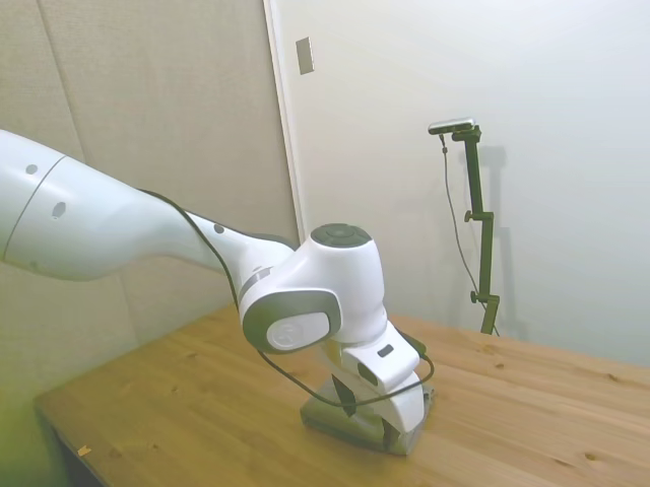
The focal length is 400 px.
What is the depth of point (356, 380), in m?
0.548
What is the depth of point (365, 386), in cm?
53.5
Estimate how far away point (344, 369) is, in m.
0.566
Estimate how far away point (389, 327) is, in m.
0.514
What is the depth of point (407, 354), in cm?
48.3
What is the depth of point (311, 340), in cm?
44.6
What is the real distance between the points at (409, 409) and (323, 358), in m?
0.169
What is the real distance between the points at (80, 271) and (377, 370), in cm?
32.5
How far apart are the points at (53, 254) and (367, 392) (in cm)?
39.8
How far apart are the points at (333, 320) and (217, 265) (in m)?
0.175
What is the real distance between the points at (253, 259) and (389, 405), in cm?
25.1
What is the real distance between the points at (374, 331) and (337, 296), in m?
0.075
